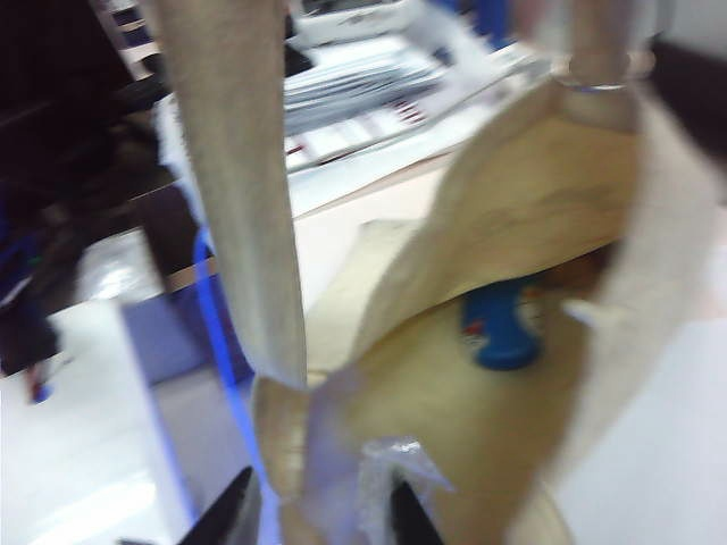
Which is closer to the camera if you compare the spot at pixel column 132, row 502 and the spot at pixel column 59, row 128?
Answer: spot at pixel column 132, row 502
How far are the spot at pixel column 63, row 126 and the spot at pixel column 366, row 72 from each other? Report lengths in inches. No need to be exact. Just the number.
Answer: 46
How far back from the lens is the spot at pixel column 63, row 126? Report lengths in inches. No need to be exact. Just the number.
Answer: 58
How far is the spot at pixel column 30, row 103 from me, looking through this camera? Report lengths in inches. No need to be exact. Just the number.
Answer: 54
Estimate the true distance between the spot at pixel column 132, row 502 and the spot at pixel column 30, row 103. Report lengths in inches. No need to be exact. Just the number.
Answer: 54
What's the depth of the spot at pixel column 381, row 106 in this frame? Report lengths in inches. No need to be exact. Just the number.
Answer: 28
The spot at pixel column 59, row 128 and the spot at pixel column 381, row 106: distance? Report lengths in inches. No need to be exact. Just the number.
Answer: 46
